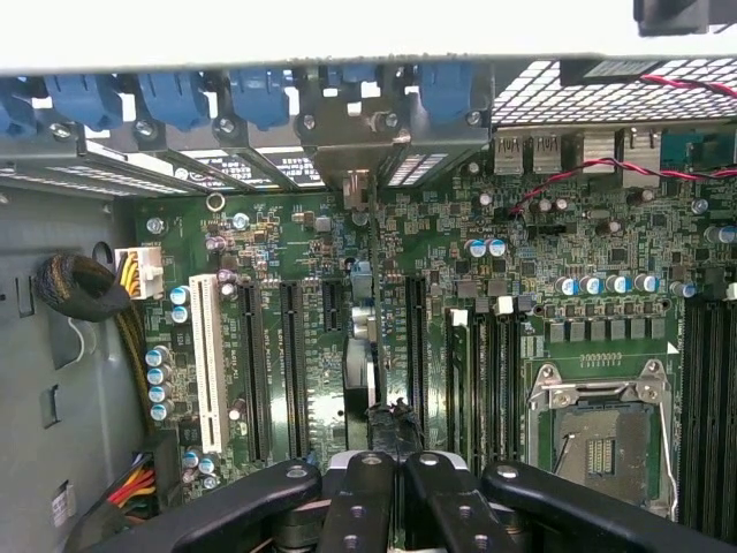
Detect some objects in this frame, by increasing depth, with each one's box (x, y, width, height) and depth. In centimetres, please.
blue plastic clip: [44, 75, 79, 56], 9.8 cm
blue plastic clip: [139, 71, 71, 60], 9.8 cm
blue plastic clip: [229, 68, 60, 63], 9.9 cm
blue plastic clip: [419, 62, 54, 62], 10.0 cm
black cable bundle: [35, 253, 118, 178], 16.3 cm
red wire: [108, 470, 45, 33], 20.4 cm
white power connector: [115, 247, 49, 53], 20.5 cm
white expansion slot: [189, 274, 40, 179], 21.4 cm
silver capacitor: [205, 236, 22, 16], 22.1 cm
silver capacitor: [149, 382, 24, 21], 22.2 cm
silver capacitor: [228, 397, 18, 25], 22.2 cm
silver capacitor: [150, 400, 25, 22], 22.2 cm
black expansion slot: [321, 279, 22, 53], 22.3 cm
black memory slot: [405, 276, 23, 171], 22.4 cm
black memory slot: [280, 282, 29, 175], 22.5 cm
silver capacitor: [705, 226, 32, 18], 22.8 cm
black expansion slot: [238, 282, 34, 179], 22.9 cm
green motherboard: [135, 159, 602, 356], 23.0 cm
black expansion slot: [678, 298, 59, 246], 23.9 cm

